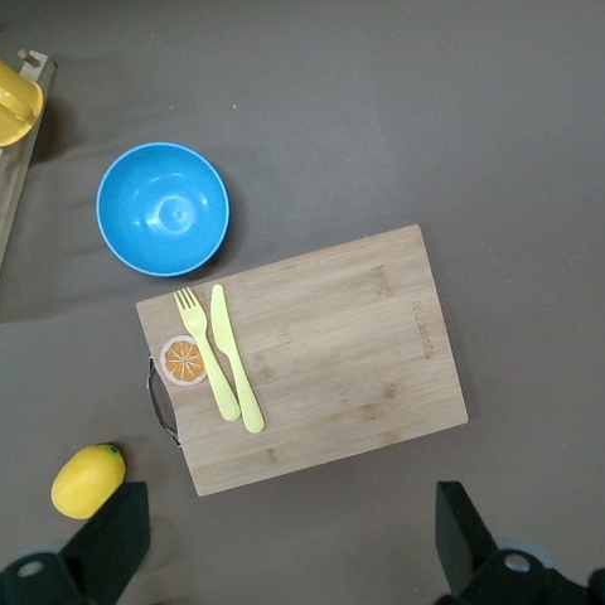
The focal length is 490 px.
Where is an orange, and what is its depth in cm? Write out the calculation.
Position in the image: (182, 359)
Opposite edges: (172, 338), (189, 385)
Span in pixels = √((189 − 172)² + (385 − 338)²) = 50 px
Real span ≈ 5.6 cm
Depth = focal length × real span / span in pixels = 490 × 5.6 / 50 = 54.9 cm
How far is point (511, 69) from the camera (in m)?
0.539
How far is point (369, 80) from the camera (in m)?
0.536
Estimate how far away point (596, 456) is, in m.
0.585
